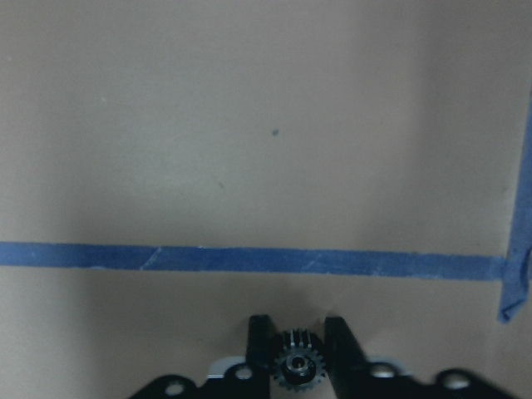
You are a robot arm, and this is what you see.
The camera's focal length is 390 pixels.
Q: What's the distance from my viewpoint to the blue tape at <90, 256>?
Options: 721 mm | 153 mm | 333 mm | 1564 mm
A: 153 mm
